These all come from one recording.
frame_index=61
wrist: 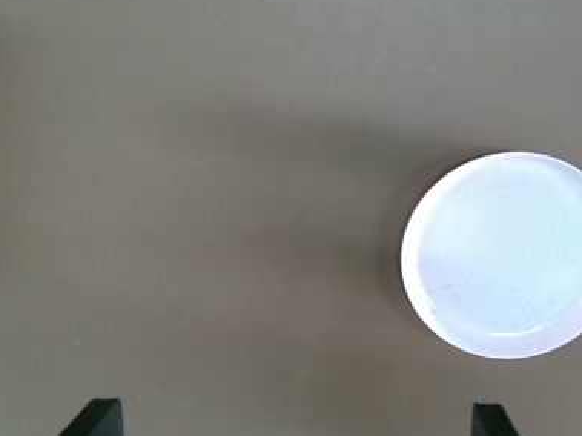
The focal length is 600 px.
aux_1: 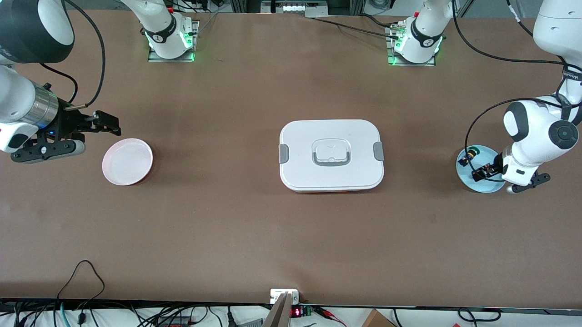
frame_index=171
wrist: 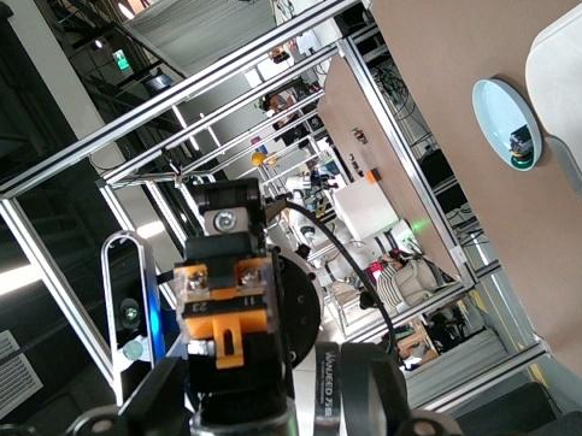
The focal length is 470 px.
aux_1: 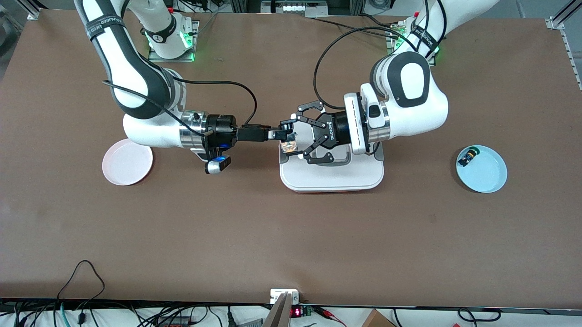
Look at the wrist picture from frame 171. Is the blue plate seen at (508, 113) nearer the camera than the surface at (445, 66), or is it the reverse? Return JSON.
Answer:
{"result": "blue plate seen at (508, 113)"}
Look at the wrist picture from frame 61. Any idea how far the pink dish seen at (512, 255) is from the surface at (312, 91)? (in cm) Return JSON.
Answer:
{"result_cm": 22.4}
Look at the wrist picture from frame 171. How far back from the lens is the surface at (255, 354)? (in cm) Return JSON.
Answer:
{"result_cm": 14.8}
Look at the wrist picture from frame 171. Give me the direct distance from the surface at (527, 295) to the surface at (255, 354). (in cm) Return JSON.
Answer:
{"result_cm": 130.3}
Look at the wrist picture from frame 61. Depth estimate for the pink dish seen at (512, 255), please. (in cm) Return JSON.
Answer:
{"result_cm": 50.7}
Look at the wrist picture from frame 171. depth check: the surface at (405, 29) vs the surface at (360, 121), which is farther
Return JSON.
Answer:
{"result": "surface at (360, 121)"}
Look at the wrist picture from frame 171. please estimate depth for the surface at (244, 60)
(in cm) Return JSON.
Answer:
{"result_cm": 130.8}
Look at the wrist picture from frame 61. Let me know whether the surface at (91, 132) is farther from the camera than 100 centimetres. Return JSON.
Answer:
{"result": false}
